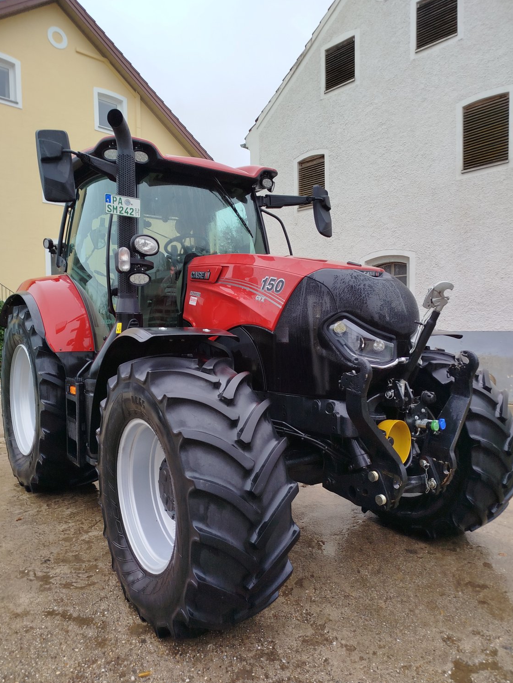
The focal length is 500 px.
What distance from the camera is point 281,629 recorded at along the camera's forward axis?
6.45 feet

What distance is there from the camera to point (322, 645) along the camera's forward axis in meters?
1.87

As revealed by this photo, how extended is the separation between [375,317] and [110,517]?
1.45m

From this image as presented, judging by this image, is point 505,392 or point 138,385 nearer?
point 138,385

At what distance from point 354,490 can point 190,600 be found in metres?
0.78

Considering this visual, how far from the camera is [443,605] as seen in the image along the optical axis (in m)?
2.16

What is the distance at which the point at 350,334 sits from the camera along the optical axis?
6.66 ft

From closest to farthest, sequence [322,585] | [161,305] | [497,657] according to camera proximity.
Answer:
[497,657], [322,585], [161,305]

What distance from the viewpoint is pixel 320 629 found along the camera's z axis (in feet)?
6.48

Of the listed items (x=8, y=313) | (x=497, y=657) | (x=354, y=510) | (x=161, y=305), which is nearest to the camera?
(x=497, y=657)

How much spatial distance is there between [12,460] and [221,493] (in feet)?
8.76

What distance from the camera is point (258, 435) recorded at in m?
1.76

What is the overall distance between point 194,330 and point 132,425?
0.48 metres

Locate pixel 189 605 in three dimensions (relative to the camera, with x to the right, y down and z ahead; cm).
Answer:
(-23, 88, 166)

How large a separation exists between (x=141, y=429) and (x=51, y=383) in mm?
1137

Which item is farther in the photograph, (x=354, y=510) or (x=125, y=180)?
(x=354, y=510)

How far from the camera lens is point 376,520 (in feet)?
10.1

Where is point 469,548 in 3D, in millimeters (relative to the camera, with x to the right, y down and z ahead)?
(1157, 1124, 2717)

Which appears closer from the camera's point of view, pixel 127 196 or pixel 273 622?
pixel 273 622

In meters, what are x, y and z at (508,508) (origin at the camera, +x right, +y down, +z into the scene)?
(1.69, 1.12, 3.36)

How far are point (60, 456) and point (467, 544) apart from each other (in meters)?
2.46

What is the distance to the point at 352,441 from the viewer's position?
1986 mm

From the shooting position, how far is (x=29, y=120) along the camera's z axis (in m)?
11.6
